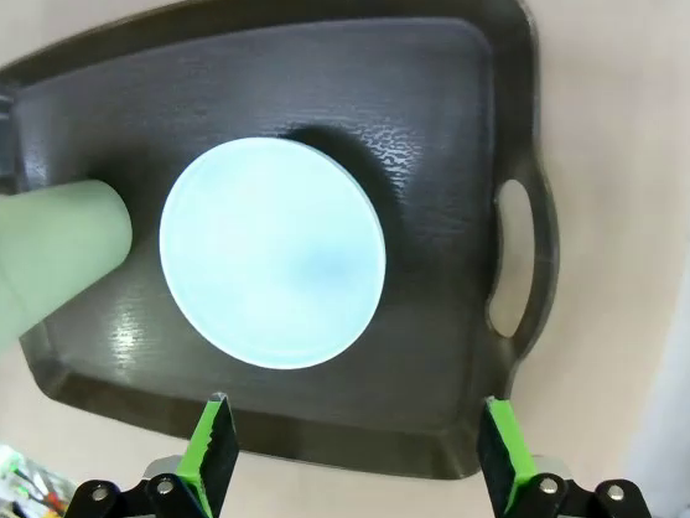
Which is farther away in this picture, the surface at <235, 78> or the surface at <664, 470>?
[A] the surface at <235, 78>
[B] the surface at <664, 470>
B
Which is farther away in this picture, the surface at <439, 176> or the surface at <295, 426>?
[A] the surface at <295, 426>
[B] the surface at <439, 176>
A
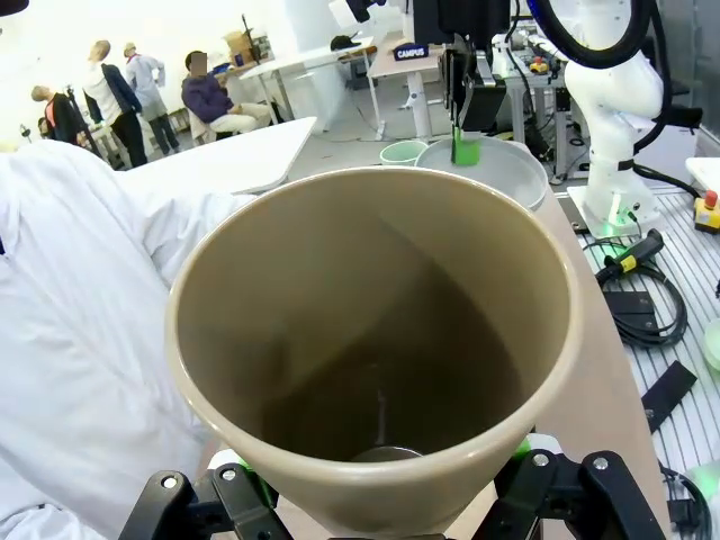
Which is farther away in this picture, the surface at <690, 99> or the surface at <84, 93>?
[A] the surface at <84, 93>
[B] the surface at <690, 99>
A
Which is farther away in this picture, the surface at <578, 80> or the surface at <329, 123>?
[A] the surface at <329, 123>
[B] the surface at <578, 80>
A
